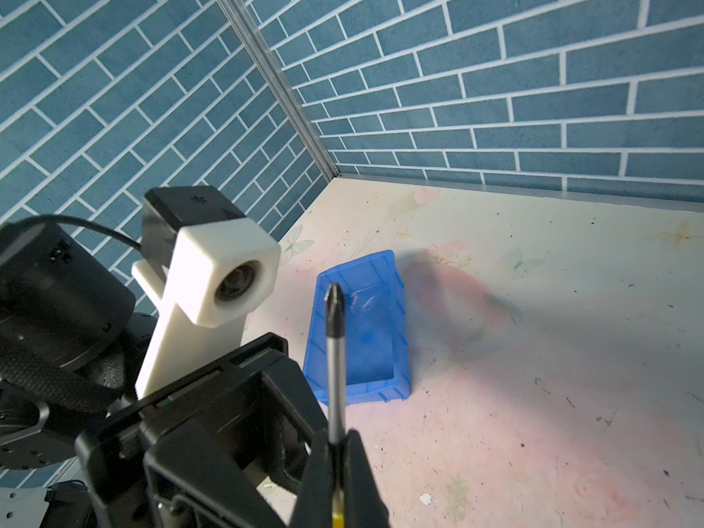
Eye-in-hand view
- Determine whether the bin located at (400,311) is positioned at a distance of less than 89 centimeters from the camera.
- Yes
- Which of the surface at (623,298) and the surface at (392,204) is at the front, depth-wise?
- The closer one is the surface at (623,298).
- Which one's further back, the surface at (268,24) or the surface at (329,480)?
- That's the surface at (268,24).
- distance the surface at (268,24) and the bin located at (400,311)
- They're about 60.6 centimeters apart.
- How far from the surface at (623,298) is the surface at (329,480)?
- I'd say 40.7 centimeters.
